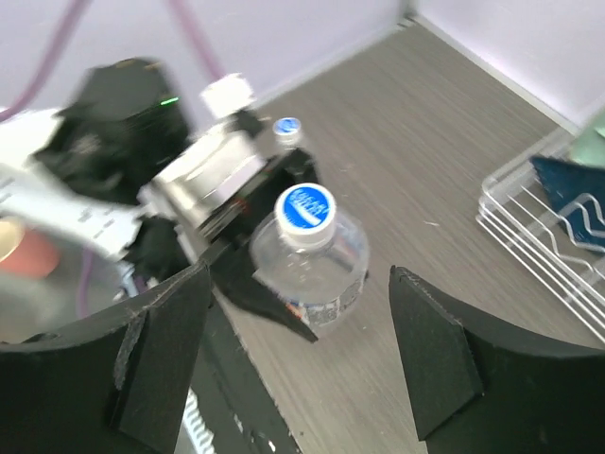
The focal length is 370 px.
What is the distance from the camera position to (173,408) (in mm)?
110

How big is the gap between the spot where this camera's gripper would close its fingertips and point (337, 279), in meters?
0.068

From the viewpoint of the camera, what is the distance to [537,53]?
2.271 feet

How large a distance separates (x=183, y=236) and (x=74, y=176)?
0.353 metres

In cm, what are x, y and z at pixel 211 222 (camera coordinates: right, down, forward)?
(-6.1, -0.3, 24.6)

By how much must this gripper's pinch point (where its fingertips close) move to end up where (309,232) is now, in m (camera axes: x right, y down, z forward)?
(0.006, -0.015, 0.030)

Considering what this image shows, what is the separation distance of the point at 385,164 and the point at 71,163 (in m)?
0.528

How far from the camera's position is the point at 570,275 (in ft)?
1.803

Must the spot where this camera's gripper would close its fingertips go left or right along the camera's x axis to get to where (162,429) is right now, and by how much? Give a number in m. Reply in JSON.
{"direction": "left", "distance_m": 0.036}

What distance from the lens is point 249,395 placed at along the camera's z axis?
54.9cm

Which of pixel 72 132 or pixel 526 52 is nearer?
pixel 72 132

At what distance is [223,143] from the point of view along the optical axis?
0.199 metres

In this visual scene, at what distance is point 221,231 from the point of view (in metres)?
0.252

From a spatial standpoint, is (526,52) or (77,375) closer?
(77,375)

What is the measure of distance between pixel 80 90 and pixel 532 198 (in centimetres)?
65.0

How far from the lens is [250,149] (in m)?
0.205

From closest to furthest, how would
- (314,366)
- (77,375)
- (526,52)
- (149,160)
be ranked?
(77,375) → (149,160) → (314,366) → (526,52)

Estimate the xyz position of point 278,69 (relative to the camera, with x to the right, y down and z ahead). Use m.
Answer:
(-0.058, -0.359, 0.844)

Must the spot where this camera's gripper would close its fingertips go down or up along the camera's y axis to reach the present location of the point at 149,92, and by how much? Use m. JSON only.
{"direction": "up", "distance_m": 0.105}

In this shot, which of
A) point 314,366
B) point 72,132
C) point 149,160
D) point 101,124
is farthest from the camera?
point 314,366

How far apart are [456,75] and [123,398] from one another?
861mm

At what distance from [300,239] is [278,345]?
0.433m

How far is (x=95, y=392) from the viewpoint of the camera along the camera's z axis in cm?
6.8

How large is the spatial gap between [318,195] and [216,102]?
0.079 m

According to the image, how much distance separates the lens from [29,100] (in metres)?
0.608

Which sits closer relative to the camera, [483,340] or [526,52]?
[483,340]

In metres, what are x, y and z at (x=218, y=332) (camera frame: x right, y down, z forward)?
(-0.137, 0.171, 0.597)
